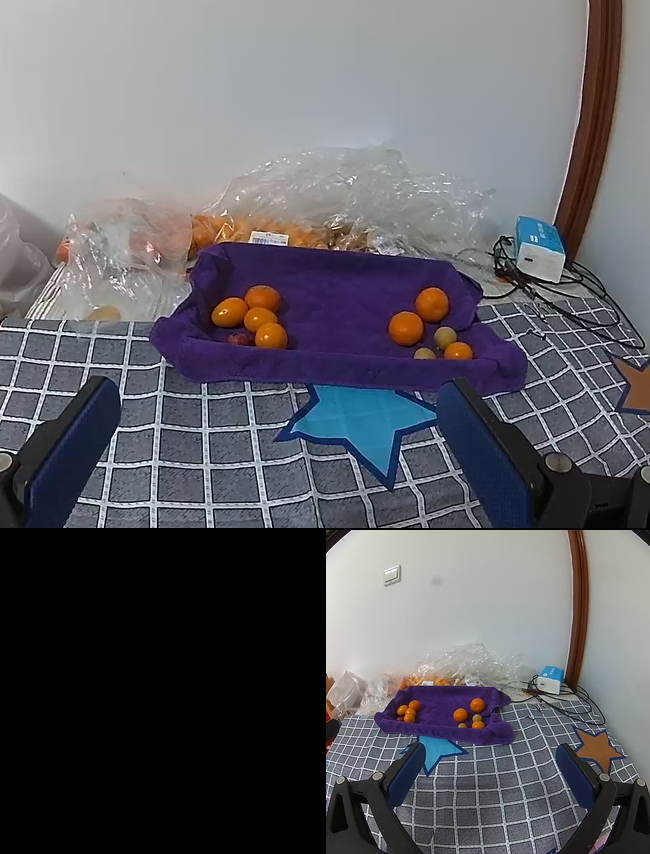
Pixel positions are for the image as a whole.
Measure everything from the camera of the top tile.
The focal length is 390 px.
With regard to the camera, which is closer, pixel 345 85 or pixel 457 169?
pixel 345 85

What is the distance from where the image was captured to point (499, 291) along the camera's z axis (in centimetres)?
56.0

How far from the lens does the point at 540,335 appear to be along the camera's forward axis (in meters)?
0.460

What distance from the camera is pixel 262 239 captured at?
1.812ft

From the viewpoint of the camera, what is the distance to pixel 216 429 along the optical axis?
312 millimetres

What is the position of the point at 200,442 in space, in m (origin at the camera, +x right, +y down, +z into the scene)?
(-0.104, 0.155, 0.297)

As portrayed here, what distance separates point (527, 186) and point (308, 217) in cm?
46.8

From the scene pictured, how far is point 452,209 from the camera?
0.624 meters

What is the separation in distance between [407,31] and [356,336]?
47.8cm

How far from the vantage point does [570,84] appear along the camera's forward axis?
2.010 feet

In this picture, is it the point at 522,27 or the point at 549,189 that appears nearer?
the point at 522,27

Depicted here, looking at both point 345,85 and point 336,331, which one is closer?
point 336,331

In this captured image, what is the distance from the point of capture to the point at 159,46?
0.486 metres

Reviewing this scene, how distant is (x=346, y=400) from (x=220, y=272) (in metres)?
0.226

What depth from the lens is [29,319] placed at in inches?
13.93

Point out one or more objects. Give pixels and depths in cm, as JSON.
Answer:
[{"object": "checked cloth", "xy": [221, 494], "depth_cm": 25.7}, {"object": "purple towel", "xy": [336, 298], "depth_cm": 49.5}]

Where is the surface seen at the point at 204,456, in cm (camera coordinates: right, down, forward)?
(-9.8, 16.2, 28.6)

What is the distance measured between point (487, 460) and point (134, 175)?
646 millimetres
